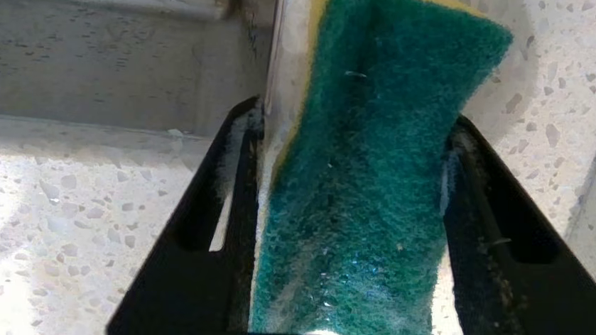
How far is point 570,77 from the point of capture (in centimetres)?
12.6

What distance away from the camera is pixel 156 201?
0.424 ft

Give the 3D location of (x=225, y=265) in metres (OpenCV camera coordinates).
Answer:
(-0.012, 0.016, 0.075)

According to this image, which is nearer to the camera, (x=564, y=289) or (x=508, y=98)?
(x=564, y=289)

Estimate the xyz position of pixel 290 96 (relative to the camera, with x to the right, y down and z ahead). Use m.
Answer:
(-0.002, -0.019, 0.119)

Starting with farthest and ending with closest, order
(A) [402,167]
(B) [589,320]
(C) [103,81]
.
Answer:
(C) [103,81], (A) [402,167], (B) [589,320]

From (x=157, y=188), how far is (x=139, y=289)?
60 millimetres

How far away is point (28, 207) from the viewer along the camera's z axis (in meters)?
0.126

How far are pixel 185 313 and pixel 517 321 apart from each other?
4.9 cm

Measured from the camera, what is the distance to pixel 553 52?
0.123 meters

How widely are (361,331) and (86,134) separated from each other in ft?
0.313

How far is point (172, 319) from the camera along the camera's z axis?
0.219 feet

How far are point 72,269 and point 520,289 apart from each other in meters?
0.119

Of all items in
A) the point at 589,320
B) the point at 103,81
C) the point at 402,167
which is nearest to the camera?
the point at 589,320

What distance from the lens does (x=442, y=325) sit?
0.516 feet

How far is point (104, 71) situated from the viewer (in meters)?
0.177

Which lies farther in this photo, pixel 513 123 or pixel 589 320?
pixel 513 123

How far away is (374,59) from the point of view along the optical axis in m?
0.106

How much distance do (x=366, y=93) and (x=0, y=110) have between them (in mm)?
114

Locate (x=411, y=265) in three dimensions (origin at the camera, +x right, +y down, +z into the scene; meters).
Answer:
(0.030, 0.026, 0.123)

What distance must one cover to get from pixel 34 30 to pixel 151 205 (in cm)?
13.3

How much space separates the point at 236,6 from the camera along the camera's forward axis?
0.273 meters

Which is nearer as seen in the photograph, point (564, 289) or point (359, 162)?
point (564, 289)
